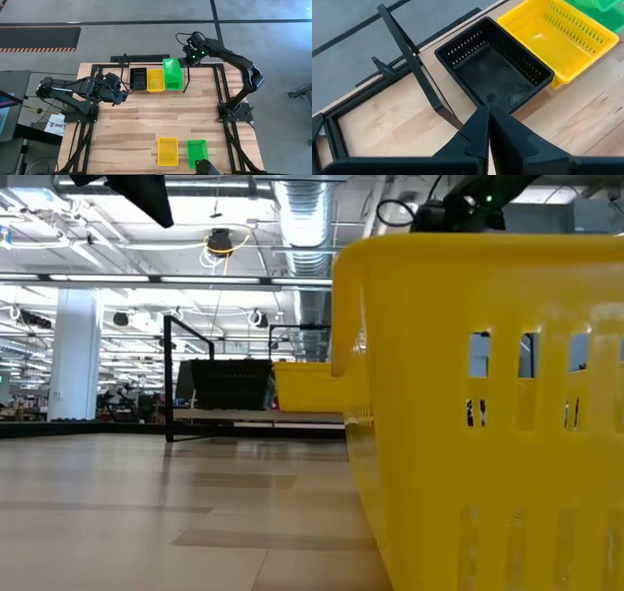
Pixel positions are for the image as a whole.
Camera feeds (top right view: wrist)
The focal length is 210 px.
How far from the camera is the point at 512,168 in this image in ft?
0.223

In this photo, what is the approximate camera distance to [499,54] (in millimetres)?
397

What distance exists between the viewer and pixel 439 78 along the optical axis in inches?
17.04

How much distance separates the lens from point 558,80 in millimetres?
307

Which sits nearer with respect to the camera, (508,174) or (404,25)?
(508,174)

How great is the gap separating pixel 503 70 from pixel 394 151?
0.833ft

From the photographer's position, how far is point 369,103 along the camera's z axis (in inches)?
17.86

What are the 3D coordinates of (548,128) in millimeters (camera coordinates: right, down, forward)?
(142, 72, 375)

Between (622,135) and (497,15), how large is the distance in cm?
33.1

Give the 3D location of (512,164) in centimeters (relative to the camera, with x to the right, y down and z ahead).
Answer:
(1.4, 2.4, 6.8)

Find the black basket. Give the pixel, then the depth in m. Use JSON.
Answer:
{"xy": [494, 66], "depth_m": 0.398}

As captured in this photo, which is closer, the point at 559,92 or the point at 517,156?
the point at 517,156

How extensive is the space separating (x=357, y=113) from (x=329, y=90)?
1.376 metres

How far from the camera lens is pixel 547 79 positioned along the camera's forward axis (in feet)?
0.975

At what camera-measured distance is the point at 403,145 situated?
40.3cm

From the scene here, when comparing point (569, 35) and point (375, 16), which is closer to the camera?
point (569, 35)

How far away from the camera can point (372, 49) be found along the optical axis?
5.489 ft

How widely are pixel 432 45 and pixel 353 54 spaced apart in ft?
4.823
